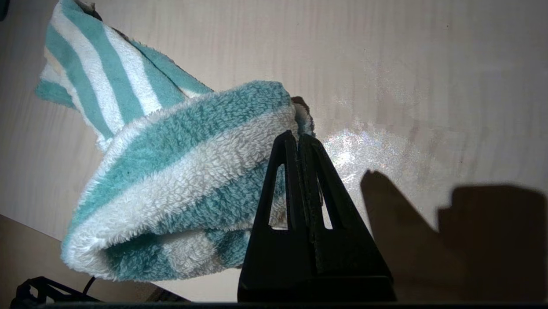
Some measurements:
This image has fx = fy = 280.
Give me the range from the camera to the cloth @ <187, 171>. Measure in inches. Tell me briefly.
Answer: From the viewpoint of this photo, the cloth @ <187, 171> is 6.5 inches away.
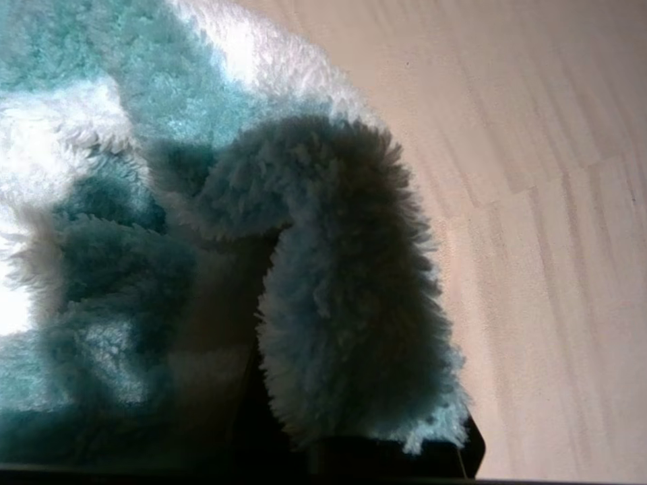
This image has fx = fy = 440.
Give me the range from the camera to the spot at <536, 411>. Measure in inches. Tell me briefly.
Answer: From the viewpoint of this photo, the spot at <536, 411> is 7.5 inches away.
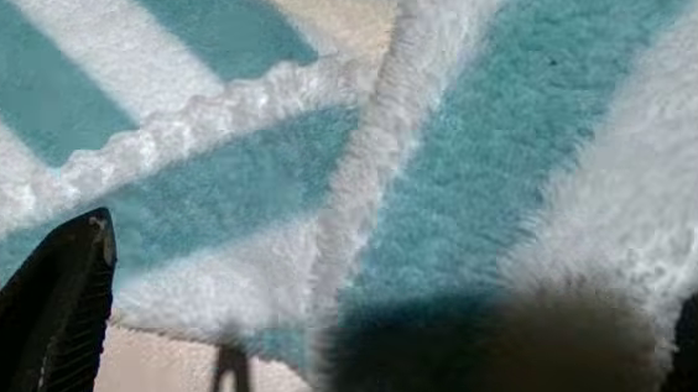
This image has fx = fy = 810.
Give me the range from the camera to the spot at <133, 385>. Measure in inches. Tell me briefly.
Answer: From the viewpoint of this photo, the spot at <133, 385> is 9.4 inches away.
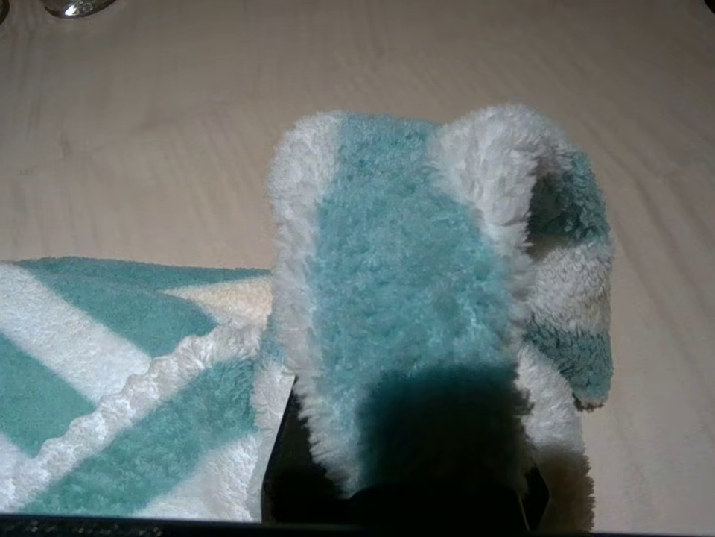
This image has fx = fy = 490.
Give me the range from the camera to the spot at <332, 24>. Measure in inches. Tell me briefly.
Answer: From the viewpoint of this photo, the spot at <332, 24> is 12.1 inches away.
